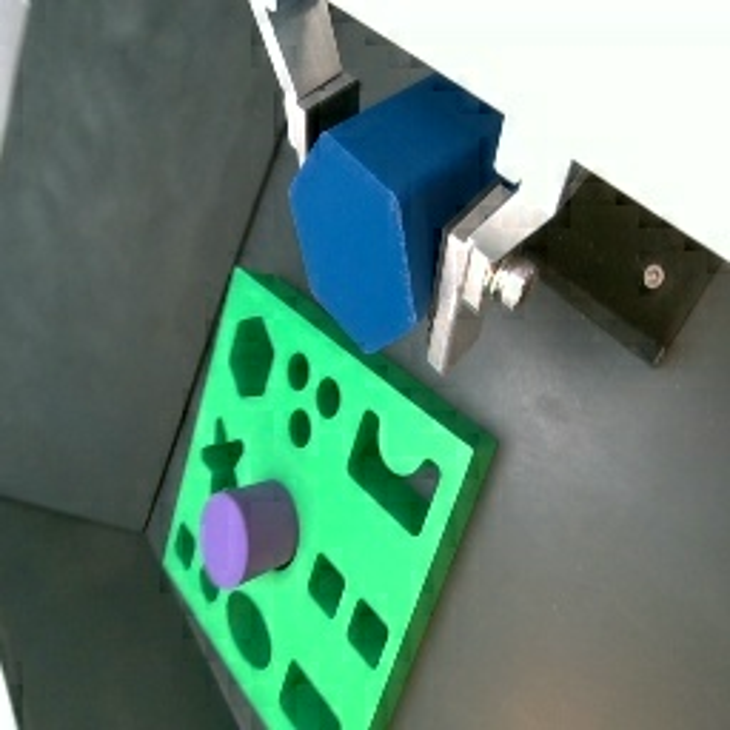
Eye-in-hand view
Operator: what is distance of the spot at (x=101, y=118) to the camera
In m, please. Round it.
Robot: 0.38 m
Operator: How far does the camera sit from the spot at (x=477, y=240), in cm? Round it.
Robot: 10 cm
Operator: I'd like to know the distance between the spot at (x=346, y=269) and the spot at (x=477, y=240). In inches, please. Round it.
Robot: 2 in
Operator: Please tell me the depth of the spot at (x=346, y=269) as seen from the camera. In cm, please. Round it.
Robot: 14 cm
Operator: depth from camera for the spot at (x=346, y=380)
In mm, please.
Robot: 310 mm
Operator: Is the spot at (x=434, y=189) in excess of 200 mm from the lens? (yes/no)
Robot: no
